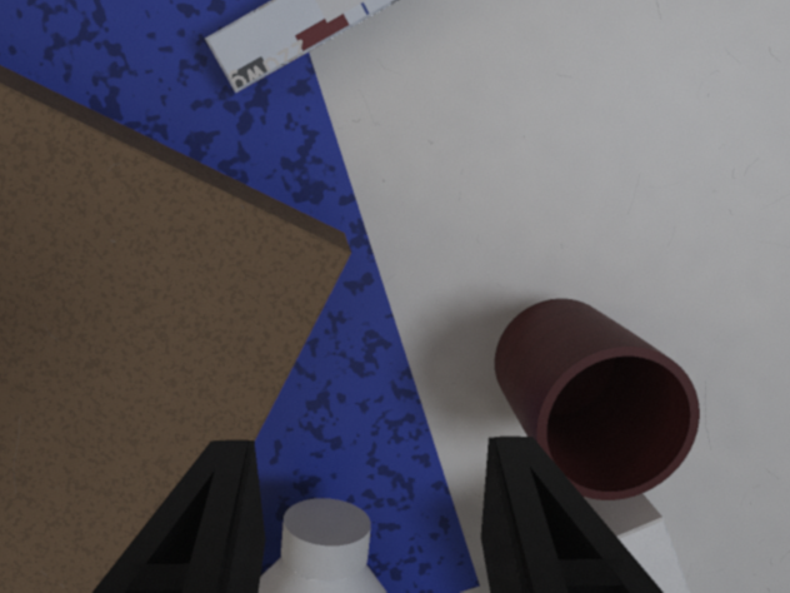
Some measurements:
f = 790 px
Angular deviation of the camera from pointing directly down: 17 degrees
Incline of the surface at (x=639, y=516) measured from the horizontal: 90 degrees
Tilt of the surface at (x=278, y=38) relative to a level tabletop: 0 degrees
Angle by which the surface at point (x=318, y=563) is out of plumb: 78 degrees
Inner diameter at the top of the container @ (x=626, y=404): 4.5 centimeters
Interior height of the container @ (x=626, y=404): 5.5 centimeters
